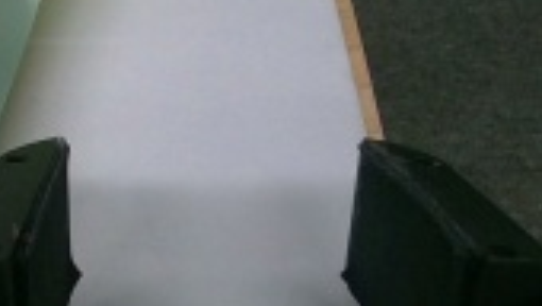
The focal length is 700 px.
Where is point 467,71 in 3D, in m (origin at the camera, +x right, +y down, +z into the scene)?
(0.258, -0.109, 0.997)

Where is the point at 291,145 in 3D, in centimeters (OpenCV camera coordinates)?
(0.3, -0.1, 13.6)

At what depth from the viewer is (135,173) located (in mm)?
128

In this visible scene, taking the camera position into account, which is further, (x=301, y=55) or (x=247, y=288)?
(x=301, y=55)

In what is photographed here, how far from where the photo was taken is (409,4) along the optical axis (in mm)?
1060

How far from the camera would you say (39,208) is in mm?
73

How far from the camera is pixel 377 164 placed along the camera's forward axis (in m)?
0.093

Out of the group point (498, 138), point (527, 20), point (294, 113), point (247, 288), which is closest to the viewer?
point (247, 288)

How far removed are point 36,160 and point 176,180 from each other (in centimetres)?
4.6

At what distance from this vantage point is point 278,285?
0.392ft

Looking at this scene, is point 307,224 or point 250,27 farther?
point 250,27

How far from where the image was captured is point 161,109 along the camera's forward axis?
137 millimetres

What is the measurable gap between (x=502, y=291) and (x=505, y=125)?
0.921 metres

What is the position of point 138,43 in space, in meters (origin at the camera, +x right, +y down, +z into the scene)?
(-0.029, -0.024, 0.147)

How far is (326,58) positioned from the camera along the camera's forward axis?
0.150 m

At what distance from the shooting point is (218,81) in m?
0.143

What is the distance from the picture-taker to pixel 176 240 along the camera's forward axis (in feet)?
0.398

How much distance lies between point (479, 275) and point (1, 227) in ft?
0.158

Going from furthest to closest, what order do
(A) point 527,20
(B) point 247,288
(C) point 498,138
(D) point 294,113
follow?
(A) point 527,20 > (C) point 498,138 > (D) point 294,113 > (B) point 247,288

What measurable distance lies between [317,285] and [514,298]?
5.1 centimetres

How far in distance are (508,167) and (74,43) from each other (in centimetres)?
83.7

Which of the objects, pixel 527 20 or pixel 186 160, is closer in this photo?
pixel 186 160
